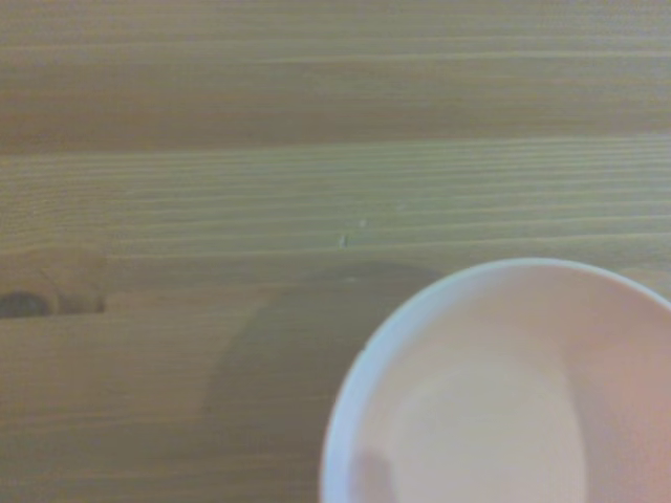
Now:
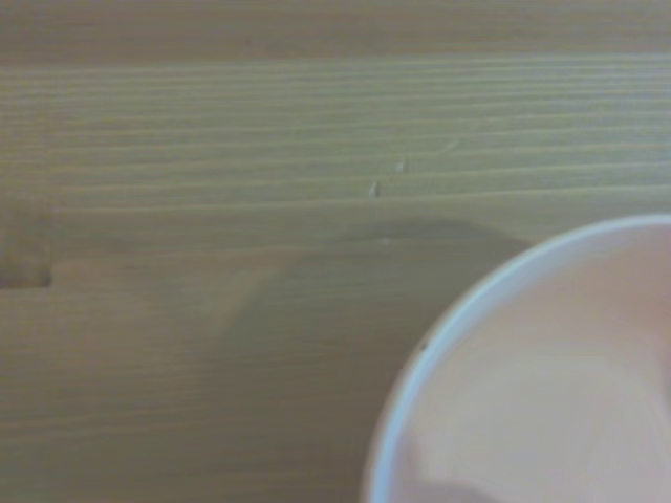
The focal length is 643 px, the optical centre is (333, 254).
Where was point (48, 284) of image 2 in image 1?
[102, 311]
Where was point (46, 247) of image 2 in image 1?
[101, 284]
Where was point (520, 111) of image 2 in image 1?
[454, 182]
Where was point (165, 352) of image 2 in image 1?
[186, 361]
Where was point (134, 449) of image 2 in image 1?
[162, 432]
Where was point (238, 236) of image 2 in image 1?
[241, 275]
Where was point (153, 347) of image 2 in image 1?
[177, 357]
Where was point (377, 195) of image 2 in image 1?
[345, 245]
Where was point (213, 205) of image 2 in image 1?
[223, 253]
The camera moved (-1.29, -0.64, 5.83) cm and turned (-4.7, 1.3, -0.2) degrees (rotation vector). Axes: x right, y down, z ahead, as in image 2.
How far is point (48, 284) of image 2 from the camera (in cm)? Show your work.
Same point in image 1: (102, 311)
Lens distortion: small
Without the rotation = (102, 311) rotated by (4.7, -1.3, 0.2) degrees = (86, 258)
Shift in x = 86 − 48 = 38 px
Pixels from centre = 86 − 333 = -247 px
Depth = (focal length × move right − pixels from centre × move ahead) ÷ shift = (643 × (-1.29) − (-247) × 5.83) ÷ 38 = (-829.47 − (-1440.01)) ÷ 38 = 610.54 ÷ 38 = 16.1 cm
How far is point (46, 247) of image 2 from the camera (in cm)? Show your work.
Same point in image 1: (101, 284)
Lens distortion: small
Without the rotation = (101, 284) rotated by (4.7, -1.3, 0.2) degrees = (84, 230)
Shift in x = 84 − 46 = 38 px
Pixels from centre = 84 − 333 = -249 px
Depth = (focal length × move right − pixels from centre × move ahead) ÷ shift = (643 × (-1.29) − (-249) × 5.83) ÷ 38 = (-829.47 − (-1451.67)) ÷ 38 = 622.2 ÷ 38 = 16.4 cm
